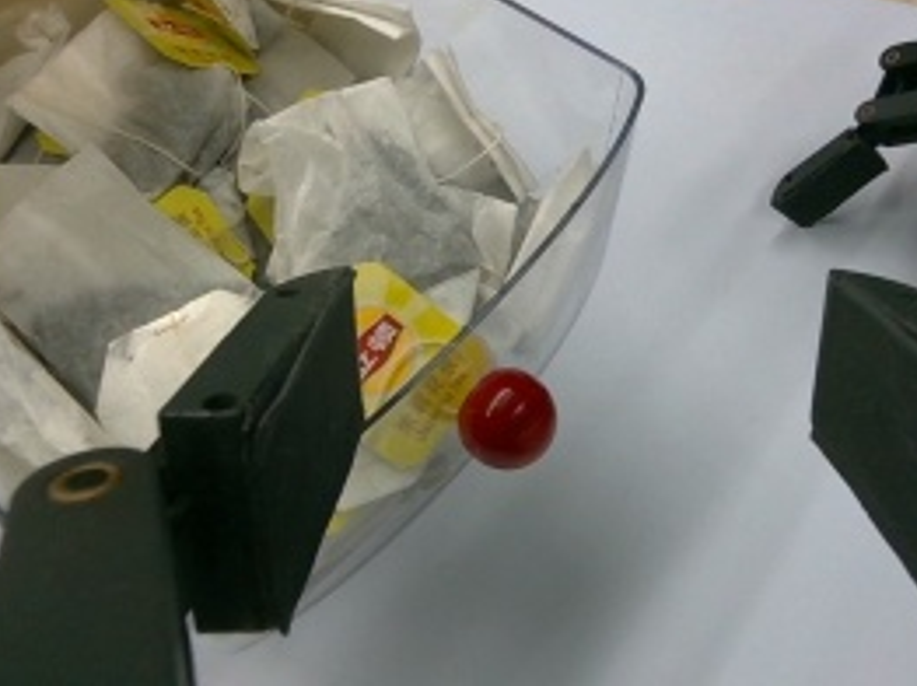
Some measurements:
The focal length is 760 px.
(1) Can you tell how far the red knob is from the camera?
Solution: The depth is 12.8 centimetres.
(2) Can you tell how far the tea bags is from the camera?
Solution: The depth is 15.6 centimetres.
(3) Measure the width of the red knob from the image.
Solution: Somewhere near 1.6 centimetres.
